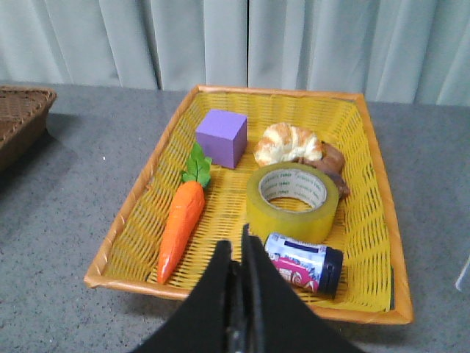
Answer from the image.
Q: How far must I translate sideways so my jaws align with the tape seen at (291, 199) in inches? Count right as positive. Don't guess: give "skip" if it isn't shown.
A: 3.0
Q: Point to the yellow basket, then give the depth in inches. Don't guess: give "skip" if it isn't shown.
A: (139, 193), 17.1 in
Q: Where in the image do you see the croissant, and how far from the camera (in inches)? Don't guess: give "skip" if it isn't shown.
A: (289, 143), 20.4 in
